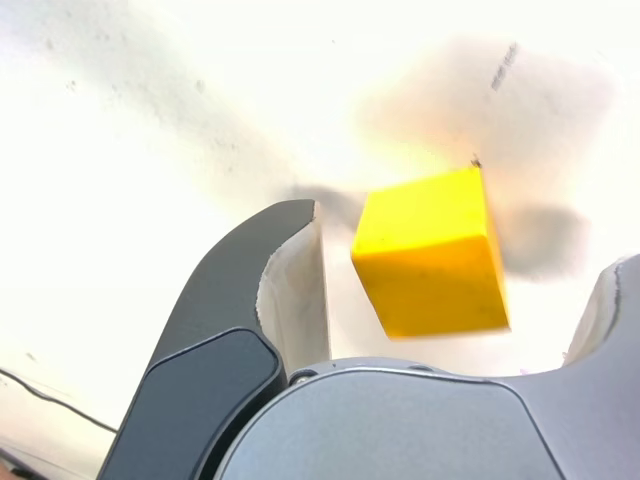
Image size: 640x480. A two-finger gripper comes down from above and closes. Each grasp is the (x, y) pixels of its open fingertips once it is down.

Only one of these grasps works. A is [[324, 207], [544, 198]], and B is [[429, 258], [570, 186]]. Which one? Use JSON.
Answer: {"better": "A", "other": "finger_hits_object"}

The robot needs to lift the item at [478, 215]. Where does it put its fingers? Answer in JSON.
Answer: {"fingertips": [[337, 263], [564, 226]]}

